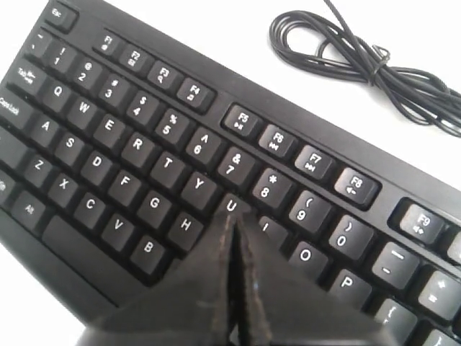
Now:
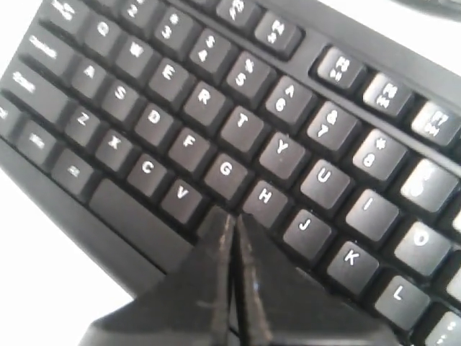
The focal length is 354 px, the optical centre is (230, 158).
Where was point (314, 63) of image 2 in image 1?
[224, 117]
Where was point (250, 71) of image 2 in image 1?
[174, 123]
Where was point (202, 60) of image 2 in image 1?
[136, 114]
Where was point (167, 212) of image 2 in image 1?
[106, 242]
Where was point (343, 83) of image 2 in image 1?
[244, 131]
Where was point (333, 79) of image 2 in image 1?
[236, 129]
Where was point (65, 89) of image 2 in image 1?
[25, 140]
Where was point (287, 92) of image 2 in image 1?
[202, 139]
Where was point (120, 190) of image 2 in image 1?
[67, 225]
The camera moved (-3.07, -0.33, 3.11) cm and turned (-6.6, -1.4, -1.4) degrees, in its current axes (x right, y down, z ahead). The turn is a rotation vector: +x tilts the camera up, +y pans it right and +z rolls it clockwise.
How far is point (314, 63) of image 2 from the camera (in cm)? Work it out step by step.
Same point in image 1: (224, 117)
Lens distortion: small
With the camera's turn undone = (224, 117) rotated by (6.6, 1.4, 1.4) degrees = (234, 75)
Shift in x = 234 - 314 = -80 px
Pixels from centre = 234 - 230 = 4 px
Depth = (focal length · move right - pixels from centre · move ahead) / shift = (354 · (-3.07) - 4 · 3.11) / (-80) = (-1086.78 - 12.44) / (-80) = -1099.22 / (-80) = 13.7 cm
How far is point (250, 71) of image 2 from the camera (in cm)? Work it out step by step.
Same point in image 1: (174, 123)
Lens distortion: small
With the camera's turn undone = (174, 123) rotated by (6.6, 1.4, 1.4) degrees = (183, 80)
Shift in x = 183 - 250 = -67 px
Pixels from centre = 183 - 230 = -47 px
Depth = (focal length · move right - pixels from centre · move ahead) / shift = (354 · (-3.07) - (-47) · 3.11) / (-67) = (-1086.78 - (-146.17)) / (-67) = -940.61 / (-67) = 14.0 cm
